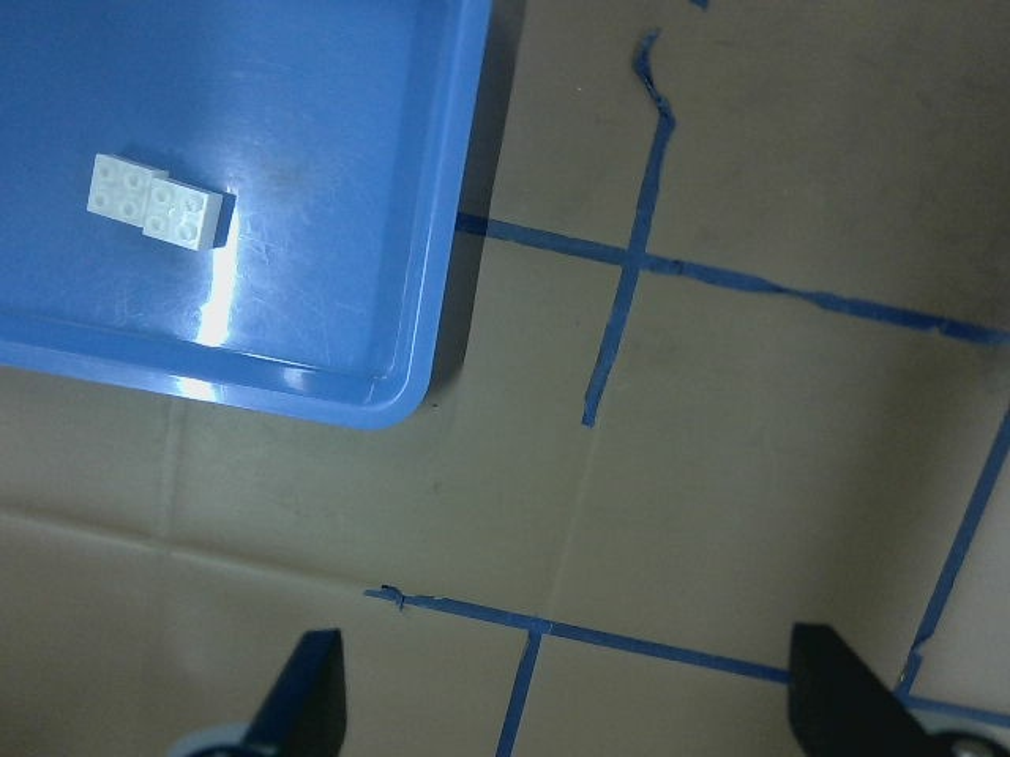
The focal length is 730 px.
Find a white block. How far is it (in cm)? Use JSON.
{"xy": [120, 182], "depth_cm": 39.7}
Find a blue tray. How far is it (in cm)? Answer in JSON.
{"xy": [324, 111], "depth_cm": 40.3}
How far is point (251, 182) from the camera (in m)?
0.414
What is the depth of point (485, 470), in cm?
44.7
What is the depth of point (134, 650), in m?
0.489
